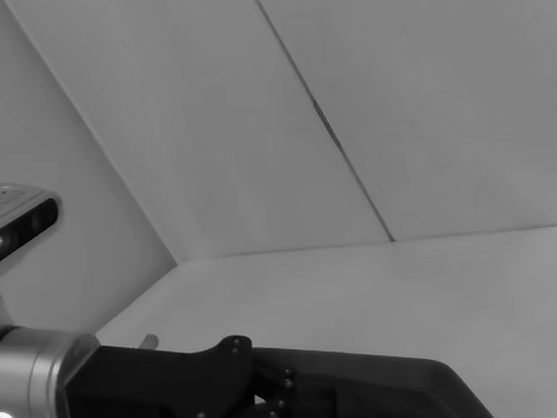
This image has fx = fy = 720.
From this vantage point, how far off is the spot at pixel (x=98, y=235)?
0.934 m

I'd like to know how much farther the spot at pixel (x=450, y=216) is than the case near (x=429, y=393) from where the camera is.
0.278 m

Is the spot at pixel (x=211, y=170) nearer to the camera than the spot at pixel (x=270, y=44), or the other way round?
the spot at pixel (x=270, y=44)

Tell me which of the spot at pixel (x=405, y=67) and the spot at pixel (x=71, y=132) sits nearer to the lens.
the spot at pixel (x=405, y=67)

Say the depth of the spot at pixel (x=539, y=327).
0.467 m

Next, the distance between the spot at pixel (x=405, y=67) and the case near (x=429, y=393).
0.287 m

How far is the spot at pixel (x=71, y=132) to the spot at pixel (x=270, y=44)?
0.400 m

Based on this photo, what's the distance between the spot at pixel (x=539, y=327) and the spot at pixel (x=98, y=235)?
0.617 m

